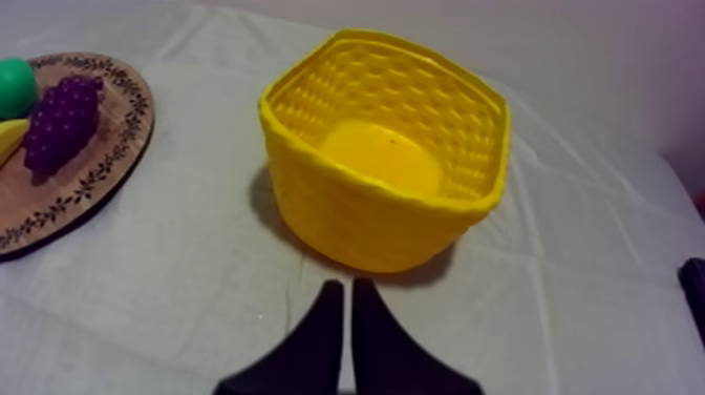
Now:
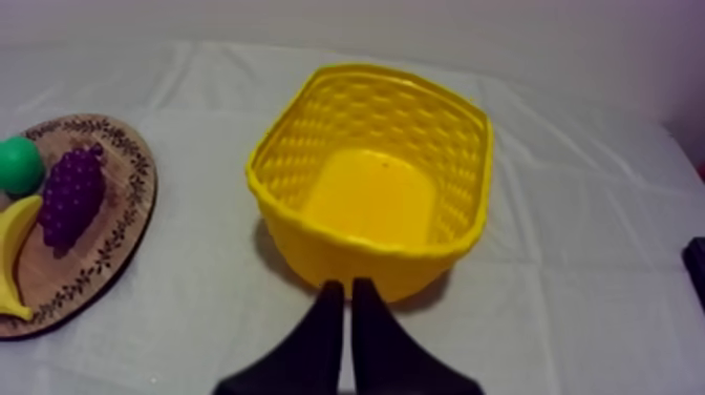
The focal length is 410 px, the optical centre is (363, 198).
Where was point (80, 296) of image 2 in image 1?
[51, 224]
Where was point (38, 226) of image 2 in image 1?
[20, 150]
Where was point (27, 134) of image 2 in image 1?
[27, 63]
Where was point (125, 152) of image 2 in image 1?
[125, 92]
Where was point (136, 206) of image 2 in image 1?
[129, 142]
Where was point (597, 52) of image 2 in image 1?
[607, 71]
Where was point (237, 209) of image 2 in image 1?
[235, 161]
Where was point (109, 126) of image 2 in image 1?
[112, 66]
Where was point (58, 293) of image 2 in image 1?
[28, 219]
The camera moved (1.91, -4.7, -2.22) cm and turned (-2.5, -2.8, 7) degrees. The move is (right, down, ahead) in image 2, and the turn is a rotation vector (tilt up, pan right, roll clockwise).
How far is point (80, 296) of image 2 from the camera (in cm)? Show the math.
In image 1: (51, 224)
Lens distortion: too large to triangulate
Depth ~ 28.5 cm
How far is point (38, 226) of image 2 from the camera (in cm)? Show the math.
In image 1: (20, 150)
Lens distortion: too large to triangulate
Depth ~ 32.8 cm
